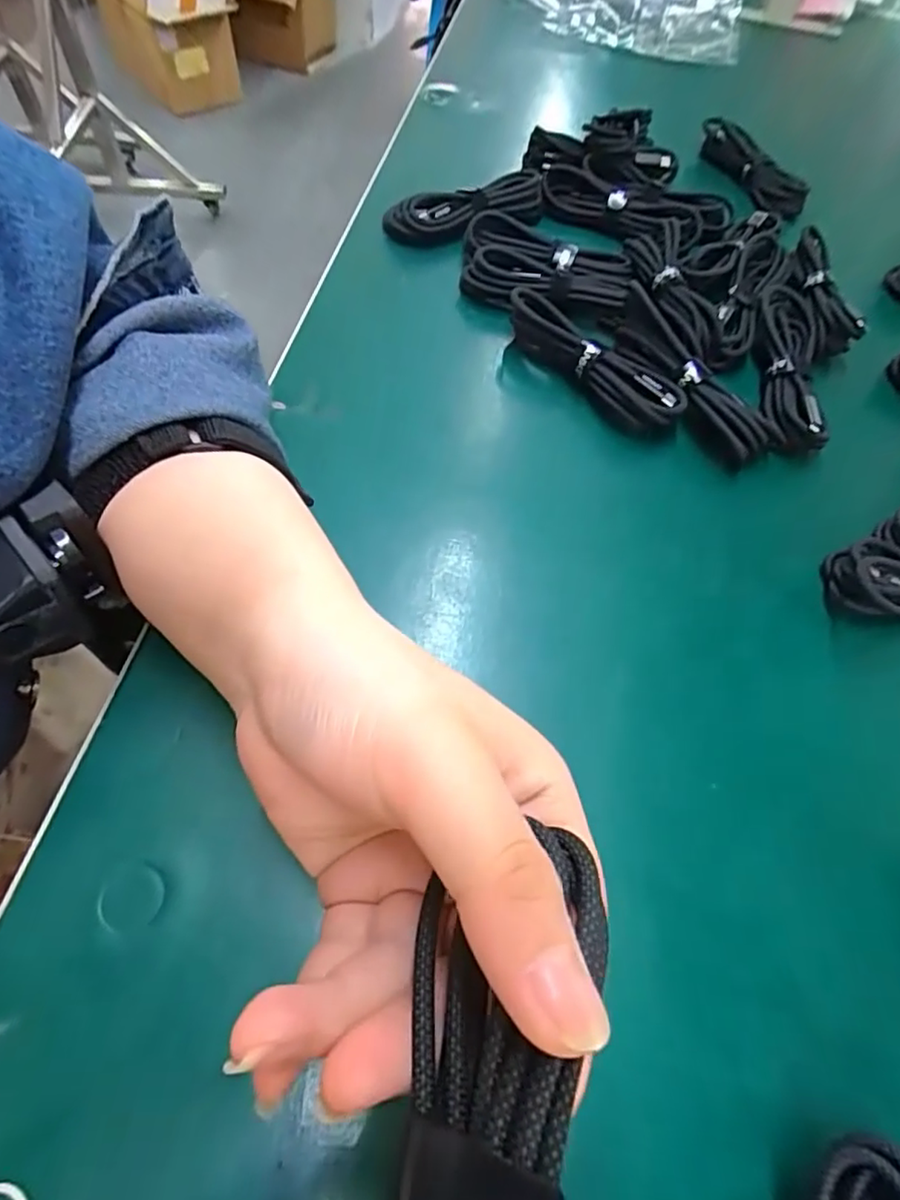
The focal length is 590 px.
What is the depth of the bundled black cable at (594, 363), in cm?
33.2
